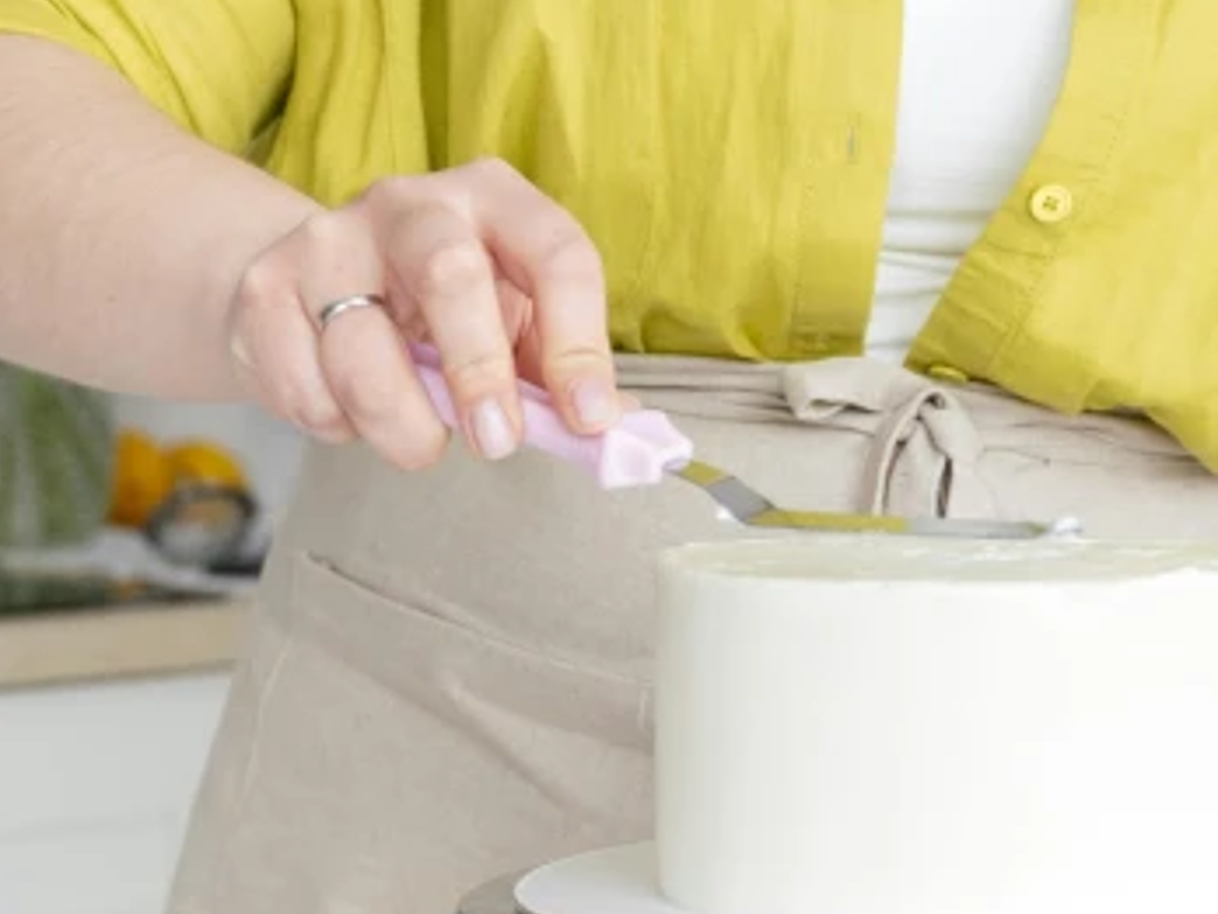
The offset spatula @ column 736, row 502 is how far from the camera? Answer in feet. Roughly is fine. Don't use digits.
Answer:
Six feet
